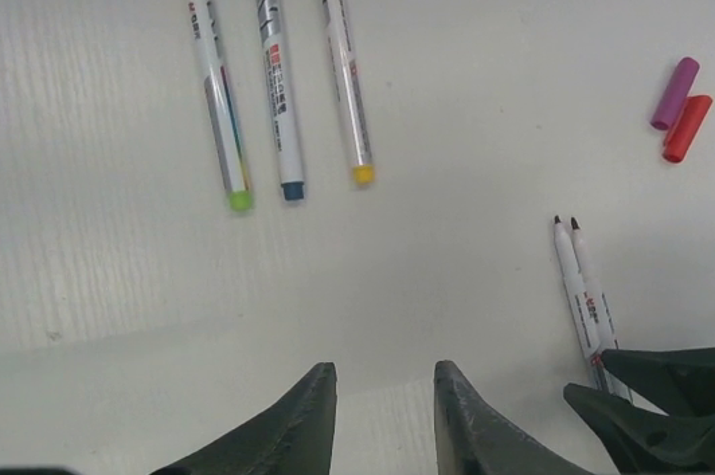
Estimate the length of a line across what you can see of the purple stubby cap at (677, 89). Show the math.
True size ≈ 4.4 cm
Edges: (659, 130), (692, 59)
Size in pixels = √((692 − 659)² + (130 − 59)²) = 78 px
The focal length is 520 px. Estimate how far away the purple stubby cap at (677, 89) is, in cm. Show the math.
Distance = focal length × true size ÷ size in pixels = 520 × 4.4 ÷ 78 = 29.3 cm
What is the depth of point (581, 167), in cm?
28.8
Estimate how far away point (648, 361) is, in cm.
23.6
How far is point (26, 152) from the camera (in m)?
0.212
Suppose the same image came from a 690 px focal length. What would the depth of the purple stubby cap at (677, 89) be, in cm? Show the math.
Distance = focal length × true size ÷ size in pixels = 690 × 4.4 ÷ 78 = 38.9 cm
